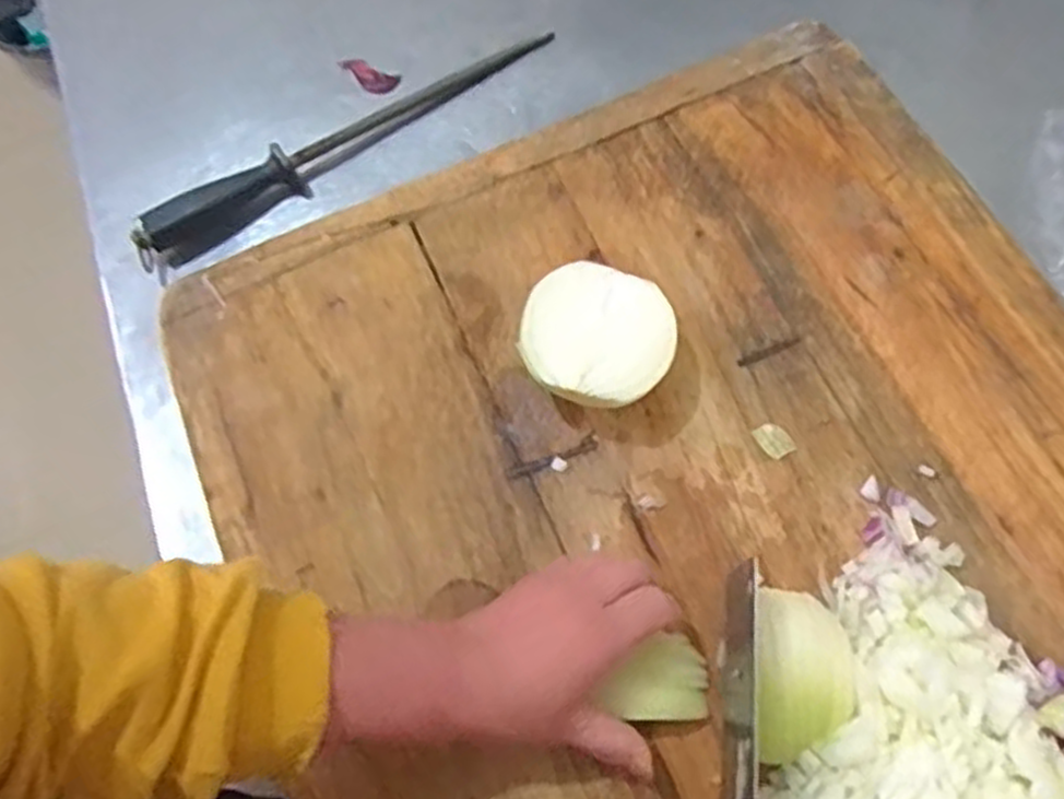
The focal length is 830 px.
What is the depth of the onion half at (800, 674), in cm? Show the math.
Edges: (787, 590), (787, 765)
True size: about 9.7 cm
Size in pixels = 765 - 590 = 175 px
Depth = focal length * true size / size in pixels = 830 * 9.7 / 175 = 46.0 cm
